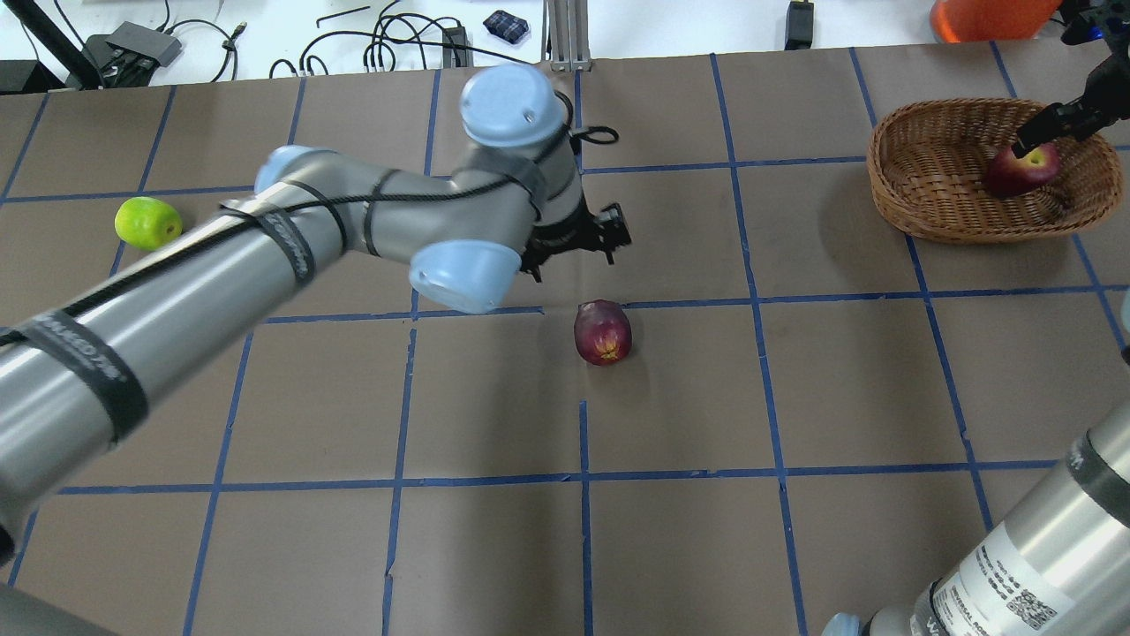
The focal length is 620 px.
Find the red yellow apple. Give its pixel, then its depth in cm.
(1009, 175), 86.6 cm
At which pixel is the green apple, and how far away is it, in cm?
(144, 223), 90.4 cm
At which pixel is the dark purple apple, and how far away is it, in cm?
(603, 333), 79.0 cm
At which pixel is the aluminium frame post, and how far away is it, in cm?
(565, 35), 99.9 cm
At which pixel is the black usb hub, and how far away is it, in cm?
(131, 56), 123.0 cm
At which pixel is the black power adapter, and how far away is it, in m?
(799, 17), 1.168 m
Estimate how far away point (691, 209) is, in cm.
94.2
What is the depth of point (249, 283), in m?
0.39
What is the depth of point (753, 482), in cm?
77.0
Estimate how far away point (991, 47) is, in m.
1.03
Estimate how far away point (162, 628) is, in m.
0.74
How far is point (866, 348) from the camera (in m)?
0.83
